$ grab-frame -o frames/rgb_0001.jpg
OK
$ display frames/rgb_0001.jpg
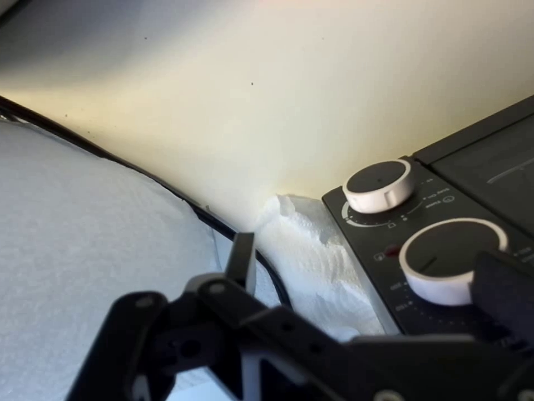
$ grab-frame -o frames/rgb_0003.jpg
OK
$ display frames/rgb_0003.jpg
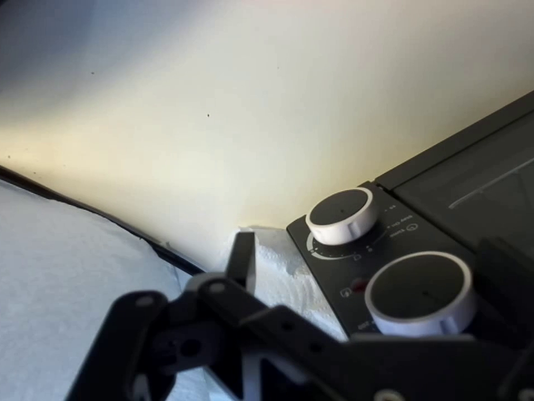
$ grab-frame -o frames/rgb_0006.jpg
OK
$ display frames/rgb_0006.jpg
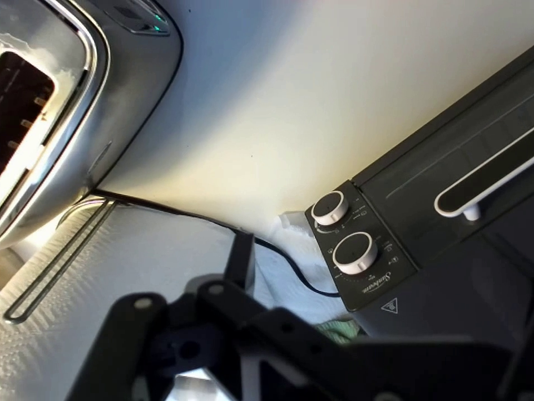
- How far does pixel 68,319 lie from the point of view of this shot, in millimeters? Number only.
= 315
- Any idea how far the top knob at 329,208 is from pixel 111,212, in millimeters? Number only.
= 251
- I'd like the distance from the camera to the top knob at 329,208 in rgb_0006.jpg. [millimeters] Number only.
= 439
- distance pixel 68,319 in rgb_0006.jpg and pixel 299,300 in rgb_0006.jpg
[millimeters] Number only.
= 322
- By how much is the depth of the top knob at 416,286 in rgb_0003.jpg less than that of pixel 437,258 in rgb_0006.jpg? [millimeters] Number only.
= 174
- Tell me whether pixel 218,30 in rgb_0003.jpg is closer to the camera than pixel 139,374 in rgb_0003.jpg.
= No
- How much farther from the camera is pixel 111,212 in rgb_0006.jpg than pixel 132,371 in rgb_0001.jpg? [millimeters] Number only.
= 395
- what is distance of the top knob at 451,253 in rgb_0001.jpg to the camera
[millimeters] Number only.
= 159
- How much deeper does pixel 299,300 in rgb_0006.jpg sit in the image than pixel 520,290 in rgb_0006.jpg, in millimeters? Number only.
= 443
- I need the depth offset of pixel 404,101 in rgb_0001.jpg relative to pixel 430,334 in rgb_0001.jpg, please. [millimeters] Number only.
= 140
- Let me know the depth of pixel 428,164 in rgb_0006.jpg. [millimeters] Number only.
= 428
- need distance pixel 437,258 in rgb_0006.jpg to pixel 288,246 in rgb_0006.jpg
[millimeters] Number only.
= 235
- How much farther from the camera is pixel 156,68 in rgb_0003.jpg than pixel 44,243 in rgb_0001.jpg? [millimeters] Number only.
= 75
